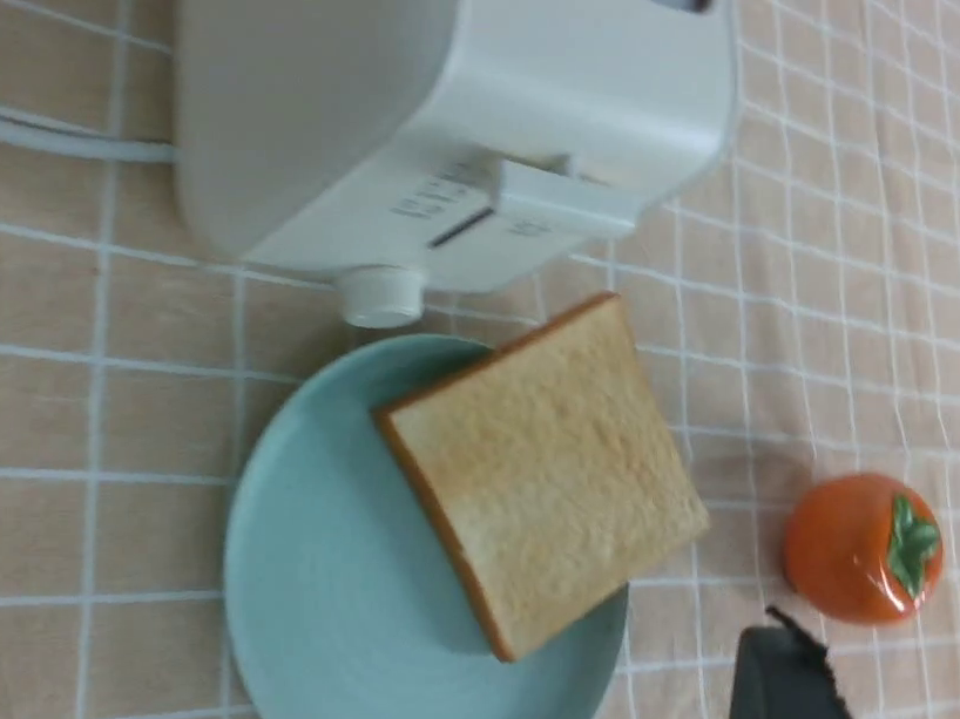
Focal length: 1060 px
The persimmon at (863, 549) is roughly 7.7 centimeters across.
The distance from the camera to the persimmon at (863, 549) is 51.6 centimeters.
